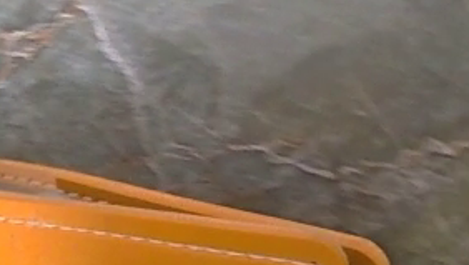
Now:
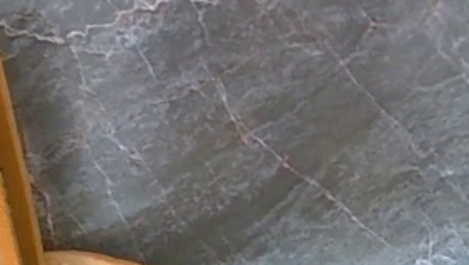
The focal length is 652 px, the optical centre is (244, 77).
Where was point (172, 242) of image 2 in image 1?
out of view
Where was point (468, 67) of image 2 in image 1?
out of view
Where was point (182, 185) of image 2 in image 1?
out of view
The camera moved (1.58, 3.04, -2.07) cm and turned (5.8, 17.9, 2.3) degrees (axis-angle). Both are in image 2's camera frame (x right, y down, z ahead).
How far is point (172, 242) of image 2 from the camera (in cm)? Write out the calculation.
Same point in image 1: out of view, so can't triangulate
Depth by eye ≈ 11.8 cm
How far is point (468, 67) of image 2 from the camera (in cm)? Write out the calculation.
Same point in image 1: out of view, so can't triangulate
Depth by eye ≈ 10.8 cm
